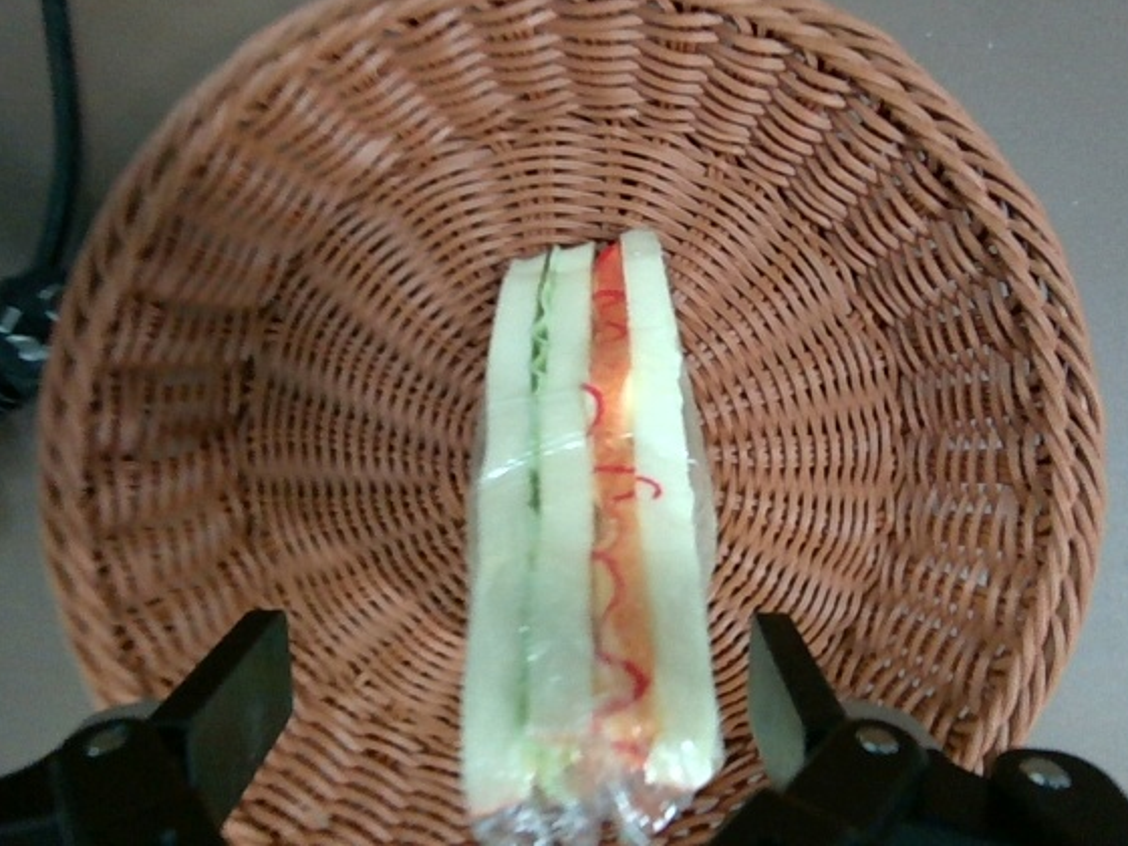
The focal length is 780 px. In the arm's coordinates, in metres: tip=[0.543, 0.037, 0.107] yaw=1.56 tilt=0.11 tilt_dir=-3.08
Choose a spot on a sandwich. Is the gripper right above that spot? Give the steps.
Sandwich: at (591, 542)
Where the gripper would land: (525, 623)
Offset right in the picture ≈ 0.015 m
Offset up in the picture ≈ 0.016 m
Picture right, in the arm's axes = (cos(yaw), sin(yaw)) = (cos(1.56), sin(1.56)) = (0.011, 1.000)
Picture up, in the arm's axes = (-sin(yaw), cos(yaw)) = (-1.000, 0.011)
Move = offset right · picture right + offset up · picture up = 0.015 · (0.011, 1.000) + 0.016 · (-1.000, 0.011) = (-0.016, 0.015) m
New position = tip + move = (0.543, 0.037) + (-0.016, 0.015) = (0.527, 0.052) m
Length of the move = √((-0.016)² + 0.015²) = 0.022 m
Lined up (within 0.02 m)? 0.022 ≥ 0.02, so no
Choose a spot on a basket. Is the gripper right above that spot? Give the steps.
Basket: at (899, 283)
Where the gripper would land: (525, 623)
Offset right in the picture ≈ 0.109 m
Offset up in the picture ≈ 0.074 m
Picture right, in the arm's axes = (cos(yaw), sin(yaw)) = (cos(1.56), sin(1.56)) = (0.011, 1.000)
Picture up, in the arm's axes = (-sin(yaw), cos(yaw)) = (-1.000, 0.011)
Move = offset right · picture right + offset up · picture up = 0.109 · (0.011, 1.000) + 0.074 · (-1.000, 0.011) = (-0.073, 0.110) m
New position = tip + move = (0.543, 0.037) + (-0.073, 0.110) = (0.470, 0.147) m
Length of the move = √((-0.073)² + 0.110²) = 0.132 m
Lined up (within 0.02 m)? 0.132 ≥ 0.02, so no
